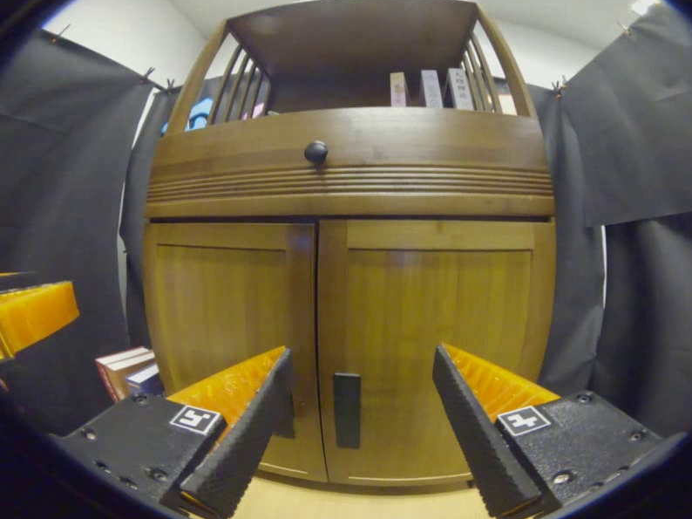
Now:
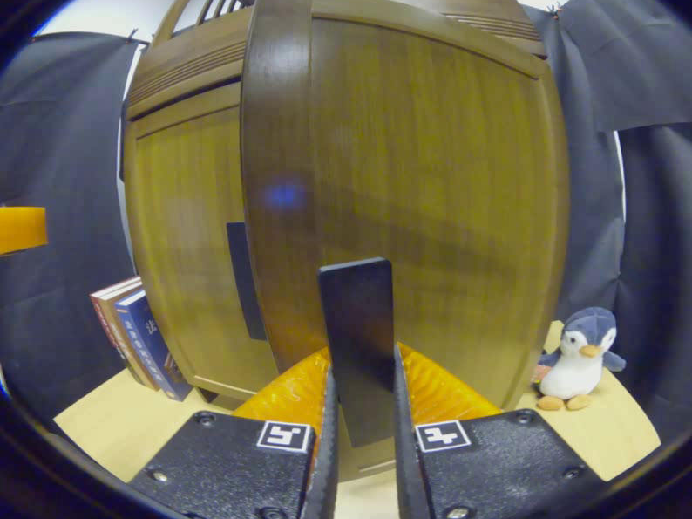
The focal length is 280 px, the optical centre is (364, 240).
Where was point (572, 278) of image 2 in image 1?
[550, 362]
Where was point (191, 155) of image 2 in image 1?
[218, 285]
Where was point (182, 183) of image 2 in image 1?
[209, 309]
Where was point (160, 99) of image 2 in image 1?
[185, 211]
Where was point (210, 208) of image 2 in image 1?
[238, 338]
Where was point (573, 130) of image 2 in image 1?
[563, 225]
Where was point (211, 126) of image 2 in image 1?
[240, 263]
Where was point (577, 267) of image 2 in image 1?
[556, 353]
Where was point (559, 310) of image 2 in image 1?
hidden
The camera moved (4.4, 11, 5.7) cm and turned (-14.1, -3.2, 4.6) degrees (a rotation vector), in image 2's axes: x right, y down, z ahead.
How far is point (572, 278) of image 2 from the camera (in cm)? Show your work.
Match in image 1: (550, 362)
Lens distortion: too large to triangulate
Depth by eye ≈ 76.9 cm
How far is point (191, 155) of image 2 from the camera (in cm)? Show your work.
Match in image 1: (218, 285)
Lens distortion: too large to triangulate
Depth by eye ≈ 27.0 cm
